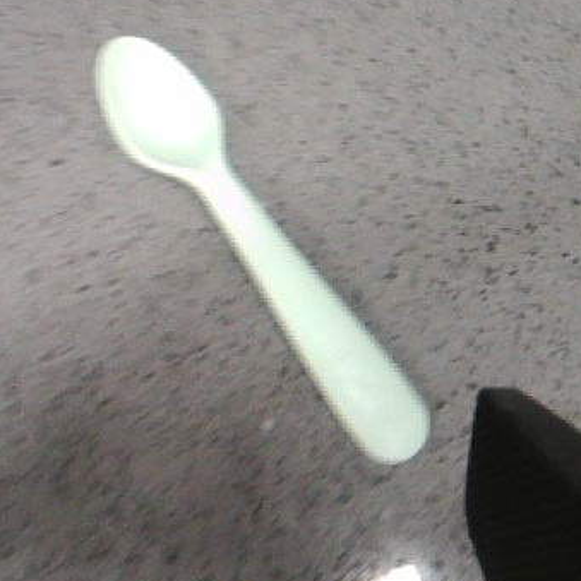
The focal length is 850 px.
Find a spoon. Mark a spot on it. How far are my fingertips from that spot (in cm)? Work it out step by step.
Where the fingertips would meet: pixel (228, 454), depth ≈ 12.0 cm
Spoon: pixel (163, 115), depth ≈ 27.6 cm
Forward = object depth − fingertip depth = 27.6 − 12.0 = 15.6 cm
Right of the fingertips ≈ -2.1 cm
Down from the fingertips ≈ -7.1 cm
Total distance = √(forward² + right² + down²) = √(15.6² + (-2.1)² + (-7.1)²) = 17.3 cm
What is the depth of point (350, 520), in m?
0.244
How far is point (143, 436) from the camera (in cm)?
25.1
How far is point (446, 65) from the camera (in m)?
0.295
